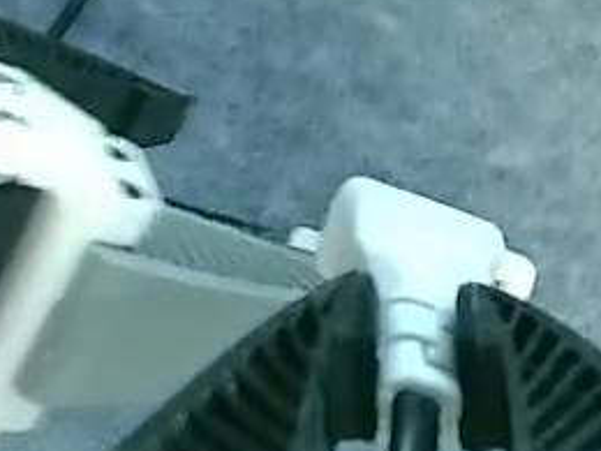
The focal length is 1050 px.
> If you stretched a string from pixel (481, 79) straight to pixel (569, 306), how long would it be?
69 mm
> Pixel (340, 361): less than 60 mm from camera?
nope
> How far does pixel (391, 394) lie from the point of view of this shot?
123 mm
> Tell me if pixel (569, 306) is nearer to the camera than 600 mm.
yep
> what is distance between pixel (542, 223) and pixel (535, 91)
40 mm
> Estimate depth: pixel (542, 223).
277 mm
